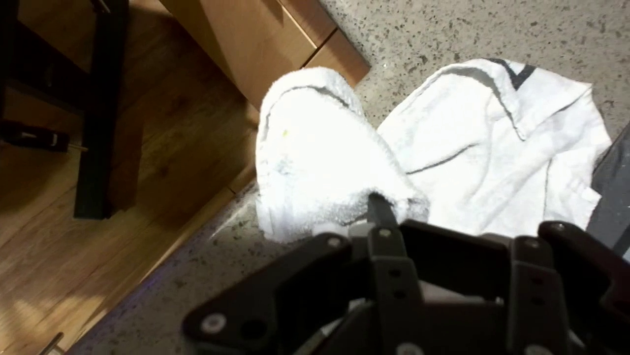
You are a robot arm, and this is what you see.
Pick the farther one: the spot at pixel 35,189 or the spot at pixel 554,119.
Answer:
the spot at pixel 35,189
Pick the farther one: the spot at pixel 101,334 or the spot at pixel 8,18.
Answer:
the spot at pixel 8,18
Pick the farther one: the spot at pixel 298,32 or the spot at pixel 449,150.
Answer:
the spot at pixel 298,32
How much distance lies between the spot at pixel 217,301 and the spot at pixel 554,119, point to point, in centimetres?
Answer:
around 44.6 centimeters
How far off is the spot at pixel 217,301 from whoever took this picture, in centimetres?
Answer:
around 9.3 centimeters
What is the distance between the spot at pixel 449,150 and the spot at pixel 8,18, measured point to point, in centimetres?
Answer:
around 44.1 centimeters
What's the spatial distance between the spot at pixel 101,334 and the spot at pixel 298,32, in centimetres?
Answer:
around 43.0 centimeters
